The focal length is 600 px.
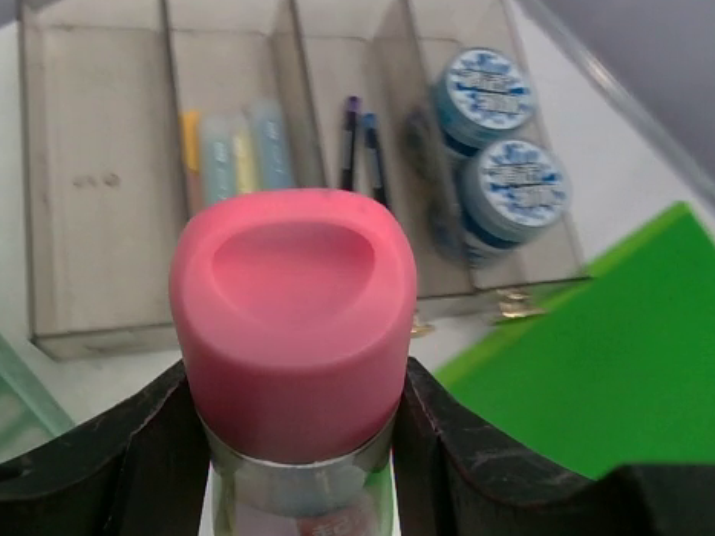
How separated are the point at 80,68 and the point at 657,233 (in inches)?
17.47

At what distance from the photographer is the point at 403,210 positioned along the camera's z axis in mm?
423

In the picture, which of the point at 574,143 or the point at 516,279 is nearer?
the point at 516,279

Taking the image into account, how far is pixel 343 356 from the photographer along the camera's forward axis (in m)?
0.092

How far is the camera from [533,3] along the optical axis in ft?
1.855

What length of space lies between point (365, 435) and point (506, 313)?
28.7cm

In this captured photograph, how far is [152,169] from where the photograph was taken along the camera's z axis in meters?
0.379

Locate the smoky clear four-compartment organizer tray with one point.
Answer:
[92,141]

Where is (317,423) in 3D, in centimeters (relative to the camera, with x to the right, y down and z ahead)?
(-0.7, 2.6, 10.0)

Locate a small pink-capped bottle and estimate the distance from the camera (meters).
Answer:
(291, 313), 0.093 meters

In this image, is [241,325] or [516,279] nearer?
[241,325]

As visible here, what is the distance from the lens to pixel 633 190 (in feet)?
1.642

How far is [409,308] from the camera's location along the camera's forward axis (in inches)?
3.97

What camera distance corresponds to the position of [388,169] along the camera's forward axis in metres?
0.432

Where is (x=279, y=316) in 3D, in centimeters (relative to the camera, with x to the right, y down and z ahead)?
(-1.2, 0.8, 9.3)

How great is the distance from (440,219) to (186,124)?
0.172 meters

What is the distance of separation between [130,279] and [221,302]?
286 mm

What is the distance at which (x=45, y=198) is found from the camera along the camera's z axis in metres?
0.346

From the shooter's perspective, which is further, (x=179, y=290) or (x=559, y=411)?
(x=559, y=411)
